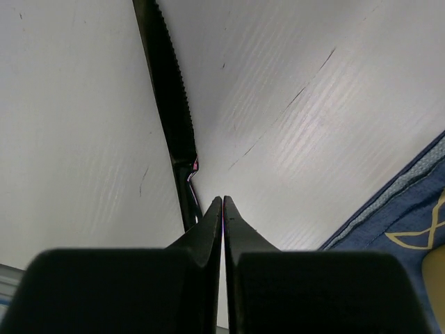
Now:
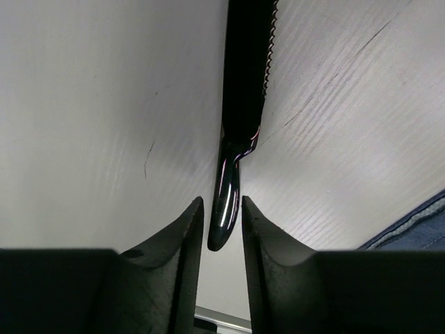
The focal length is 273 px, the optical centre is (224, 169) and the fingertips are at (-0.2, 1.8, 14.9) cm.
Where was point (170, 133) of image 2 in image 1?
[160, 161]
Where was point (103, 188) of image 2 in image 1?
[105, 206]
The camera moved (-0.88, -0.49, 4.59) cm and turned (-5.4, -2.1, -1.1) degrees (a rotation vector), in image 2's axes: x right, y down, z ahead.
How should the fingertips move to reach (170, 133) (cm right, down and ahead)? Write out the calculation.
Same point in image 1: (160, 161)
Lens distortion: small
Without the rotation = (160, 161) rotated by (5.4, 2.1, 1.1) degrees = (170, 134)
Parallax in y = 134 − 133 = 1 px, too small to triangulate
Depth ≈ 14.3 cm
Right of the camera = (x − centre x) × depth / focal length = (170 − 224) × 14.3 / 273 = -2.8 cm
Down from the camera = (y − centre y) × depth / focal length = (133 − 169) × 14.3 / 273 = -1.9 cm
Offset = (right, down, depth) − fingertips = (-2.8, -1.9, 14.3) − (-0.2, 1.8, 14.9) = (-2.6, -3.7, -0.6) cm
Between the fingers? no
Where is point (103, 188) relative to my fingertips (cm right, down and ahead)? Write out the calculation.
Same point in image 1: (105, 206)
Lens distortion: small
Without the rotation = (105, 206) rotated by (5.4, 2.1, 1.1) degrees = (117, 178)
Parallax in x = 117 − 103 = 14 px
Pixels from centre = 117 − 224 = -107 px
Depth = (focal length × move right − pixels from centre × move ahead) / parallax = (273 × (-0.88) − (-107) × 4.59) / 14 = (-240.24 − (-491.13)) / 14 = 250.89 / 14 = 17.9 cm
Right of the camera = (x − centre x) × depth / focal length = (103 − 224) × 17.9 / 273 = -7.9 cm
Down from the camera = (y − centre y) × depth / focal length = (188 − 169) × 17.9 / 273 = 1.2 cm
Offset = (right, down, depth) − fingertips = (-7.9, 1.2, 17.9) − (-0.2, 1.8, 14.9) = (-7.7, -0.6, 3.0) cm
Between the fingers? no
